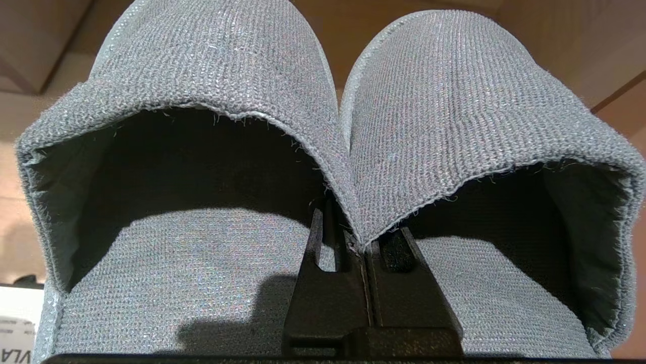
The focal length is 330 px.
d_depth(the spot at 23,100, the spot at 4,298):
36.0 centimeters
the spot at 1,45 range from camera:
63.6 centimeters
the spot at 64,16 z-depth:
77.0 centimeters
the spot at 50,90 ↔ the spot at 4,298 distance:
57.6 centimeters
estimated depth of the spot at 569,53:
70.0 centimeters
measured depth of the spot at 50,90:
74.3 centimeters
